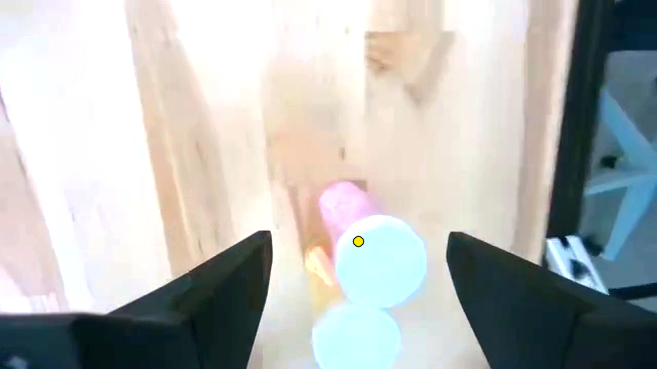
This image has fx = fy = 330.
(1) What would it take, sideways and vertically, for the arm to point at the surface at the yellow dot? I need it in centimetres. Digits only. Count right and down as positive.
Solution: -0.3, -1.1
